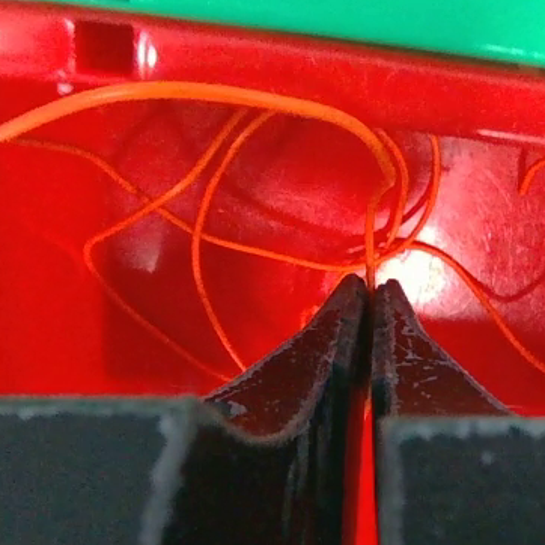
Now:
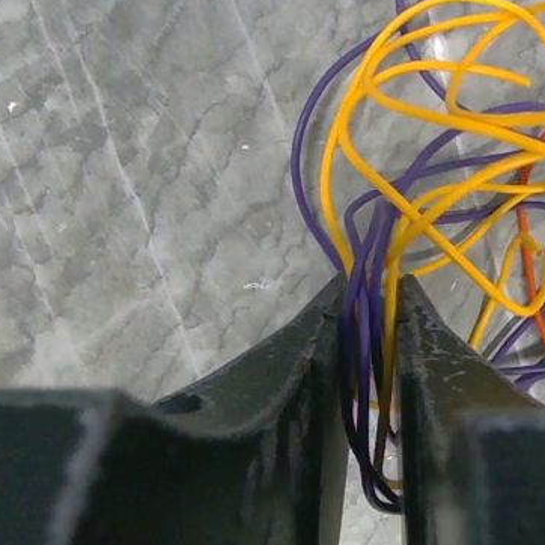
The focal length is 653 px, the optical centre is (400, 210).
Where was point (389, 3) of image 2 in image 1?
out of view
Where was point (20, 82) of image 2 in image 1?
out of view
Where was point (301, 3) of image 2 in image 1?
out of view
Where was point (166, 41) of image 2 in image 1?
out of view
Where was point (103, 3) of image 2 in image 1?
out of view
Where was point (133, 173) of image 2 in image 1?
out of view
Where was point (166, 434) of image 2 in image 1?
on the gripper
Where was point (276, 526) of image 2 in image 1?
on the gripper
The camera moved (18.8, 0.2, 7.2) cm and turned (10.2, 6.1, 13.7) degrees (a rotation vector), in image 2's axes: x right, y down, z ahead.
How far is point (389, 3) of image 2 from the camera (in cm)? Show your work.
In image 1: out of view, so can't triangulate
Depth ≈ 14.7 cm
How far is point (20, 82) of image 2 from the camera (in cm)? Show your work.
In image 1: out of view, so can't triangulate
Depth ≈ 12.9 cm
